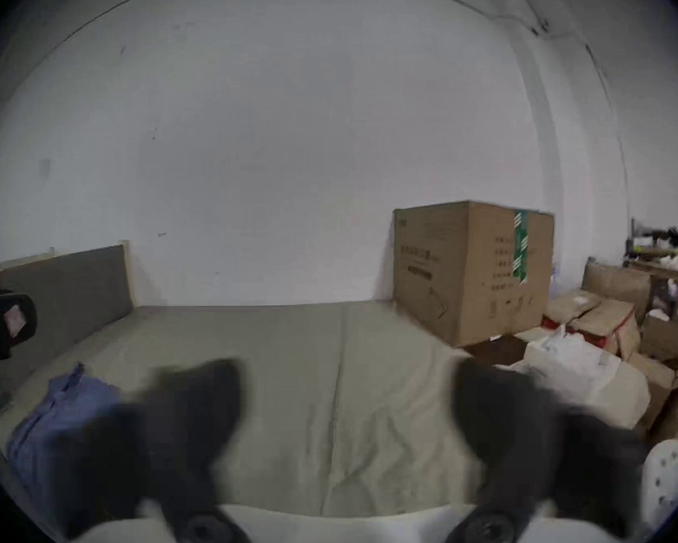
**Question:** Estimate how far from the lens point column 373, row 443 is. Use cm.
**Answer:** 36.3 centimetres

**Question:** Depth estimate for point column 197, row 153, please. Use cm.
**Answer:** 95.5 centimetres

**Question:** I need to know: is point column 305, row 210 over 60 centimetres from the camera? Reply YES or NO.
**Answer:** YES

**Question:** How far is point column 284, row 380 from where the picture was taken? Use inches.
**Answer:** 22.2 inches

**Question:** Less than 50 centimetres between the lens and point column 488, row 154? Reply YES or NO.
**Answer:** NO

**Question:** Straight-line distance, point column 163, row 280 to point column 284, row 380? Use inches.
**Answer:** 38.4 inches

